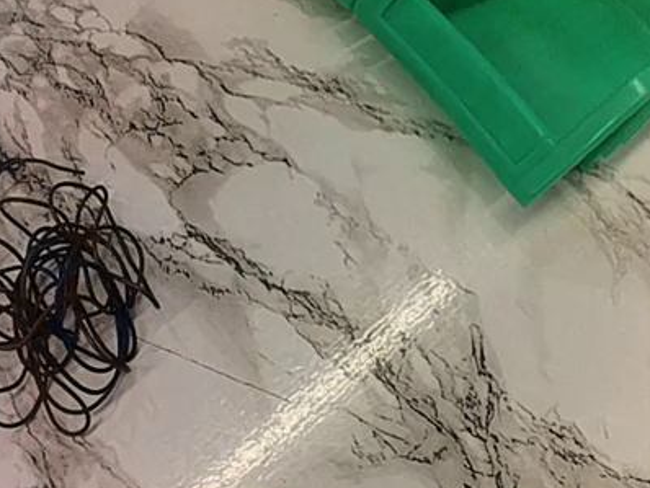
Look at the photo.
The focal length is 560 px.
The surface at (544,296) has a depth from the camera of 22.6 cm.
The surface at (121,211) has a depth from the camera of 23.7 cm.
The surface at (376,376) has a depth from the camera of 21.4 cm.
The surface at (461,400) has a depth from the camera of 21.0 cm.
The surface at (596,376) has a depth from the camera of 21.4 cm.
